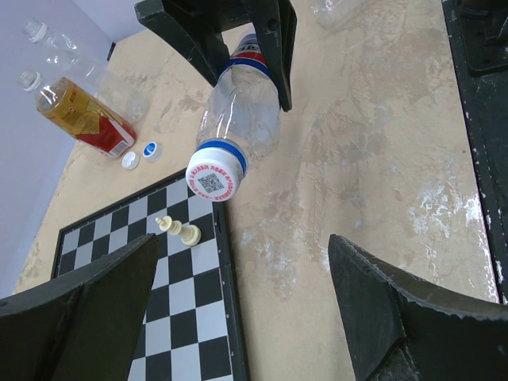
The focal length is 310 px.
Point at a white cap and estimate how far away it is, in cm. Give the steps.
Pixel: (214, 175)
Edge pixels: (190, 161), (239, 186)
Apparent size = sqrt((239 - 190)^2 + (186 - 161)^2) = 55 px
Physical size: about 2.9 cm
Distance = focal length * physical size / apparent size = 310 * 2.9 / 55 = 16.3 cm
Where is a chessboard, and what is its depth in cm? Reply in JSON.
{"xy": [191, 335], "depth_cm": 32.6}
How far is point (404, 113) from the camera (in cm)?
34.7
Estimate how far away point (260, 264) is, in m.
0.348
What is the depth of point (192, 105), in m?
0.531
